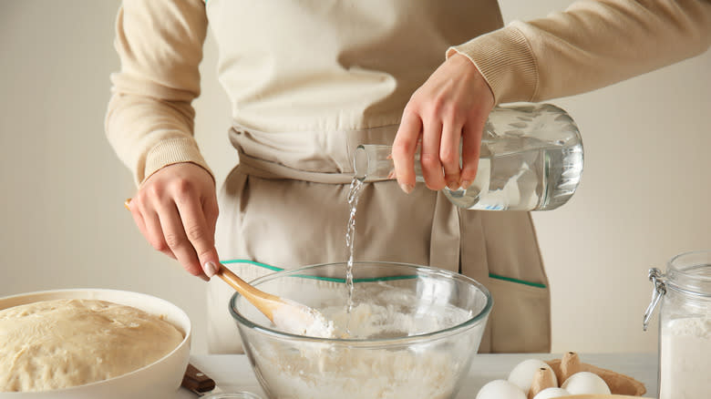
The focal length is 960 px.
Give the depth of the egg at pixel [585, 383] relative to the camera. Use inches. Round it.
Around 39 inches.
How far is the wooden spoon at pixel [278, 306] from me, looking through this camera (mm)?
Around 1079 millimeters.
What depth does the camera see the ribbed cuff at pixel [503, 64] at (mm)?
Around 1109 millimeters.
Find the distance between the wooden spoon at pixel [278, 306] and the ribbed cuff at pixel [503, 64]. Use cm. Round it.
Around 38 centimeters.
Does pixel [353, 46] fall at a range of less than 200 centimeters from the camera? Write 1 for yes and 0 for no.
1
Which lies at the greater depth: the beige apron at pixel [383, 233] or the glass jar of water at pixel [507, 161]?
The beige apron.
